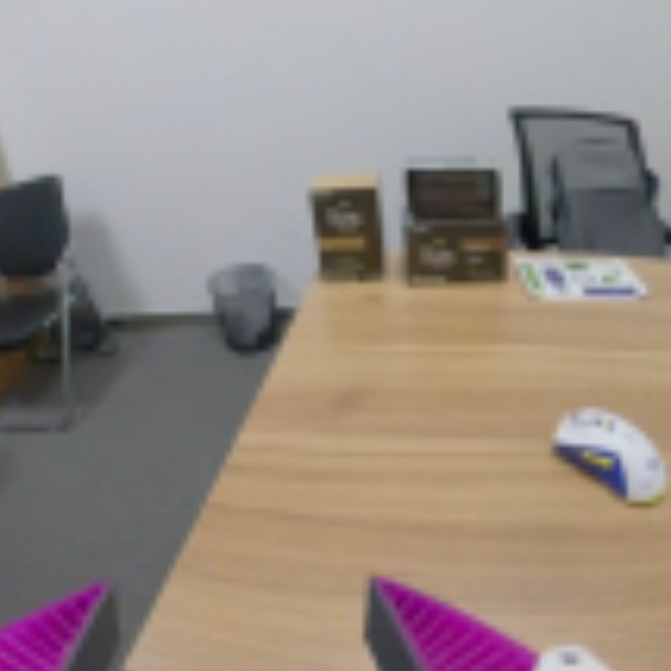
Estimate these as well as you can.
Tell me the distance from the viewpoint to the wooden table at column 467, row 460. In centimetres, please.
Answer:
48.0
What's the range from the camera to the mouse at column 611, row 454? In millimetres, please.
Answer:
425
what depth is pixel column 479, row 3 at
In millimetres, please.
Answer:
1587
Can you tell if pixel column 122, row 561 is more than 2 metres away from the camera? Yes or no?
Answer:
No
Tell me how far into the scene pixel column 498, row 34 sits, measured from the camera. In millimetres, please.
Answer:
1631
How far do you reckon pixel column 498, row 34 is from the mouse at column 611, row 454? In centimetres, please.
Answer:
169.2
